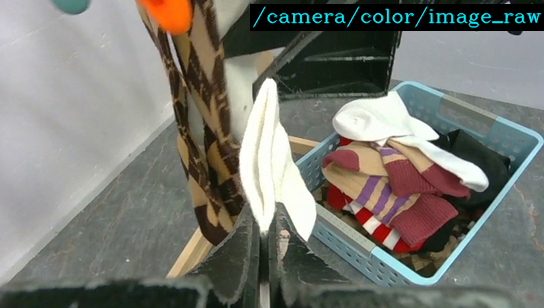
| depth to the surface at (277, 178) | 14.9 centimeters. |
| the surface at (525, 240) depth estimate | 46.5 centimeters. |
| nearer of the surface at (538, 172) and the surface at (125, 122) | The surface at (538, 172). |
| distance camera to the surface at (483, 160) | 49.6 centimeters. |
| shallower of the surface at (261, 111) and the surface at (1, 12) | The surface at (261, 111). |
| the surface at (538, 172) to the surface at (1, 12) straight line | 73.7 centimeters. |
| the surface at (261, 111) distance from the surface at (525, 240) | 47.2 centimeters. |
